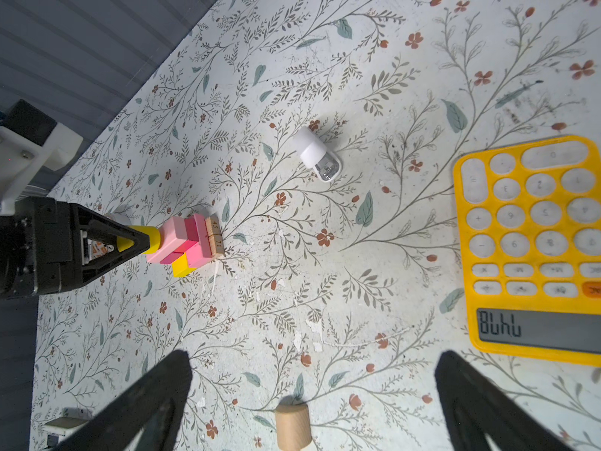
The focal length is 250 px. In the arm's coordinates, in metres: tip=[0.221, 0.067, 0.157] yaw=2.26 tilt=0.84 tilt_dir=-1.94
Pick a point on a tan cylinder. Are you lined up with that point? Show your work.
Tan cylinder: pixel (293, 415)
Going straight down, the gripper lands at: (394, 318)
Error right in the picture ~ -0.097 m
Error up in the picture ~ -0.083 m
Picture right, in the arm's axes = (cos(yaw), sin(yaw)) = (cos(2.26), sin(2.26)) = (-0.636, 0.772)
Picture up, in the arm's axes = (-sin(yaw), cos(yaw)) = (-0.772, -0.636)
Move = error right * picture right + error up * picture up = -0.097 * (-0.636, 0.772) + (-0.083) * (-0.772, -0.636) = (0.126, -0.022) m
Goal = tip + move = (0.221, 0.067) + (0.126, -0.022) = (0.347, 0.045) m
Distance to move = sqrt(0.126**2 + (-0.022)**2) = 0.128 m
Lined up (within 0.02 m)? 0.128 >= 0.02, so no
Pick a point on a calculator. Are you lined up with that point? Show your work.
Calculator: pixel (550, 298)
Going straight down, the gripper lands at: (394, 318)
Error right in the picture ~ 0.104 m
Error up in the picture ~ 0.018 m
Picture right, in the arm's axes = (cos(yaw), sin(yaw)) = (cos(2.26), sin(2.26)) = (-0.636, 0.772)
Picture up, in the arm's axes = (-sin(yaw), cos(yaw)) = (-0.772, -0.636)
Move = error right * picture right + error up * picture up = 0.104 * (-0.636, 0.772) + 0.018 * (-0.772, -0.636) = (-0.080, 0.069) m
Goal = tip + move = (0.221, 0.067) + (-0.080, 0.069) = (0.141, 0.136) m
Distance to move = sqrt((-0.080)**2 + 0.069**2) = 0.106 m
Lined up (within 0.02 m)? 0.106 >= 0.02, so no
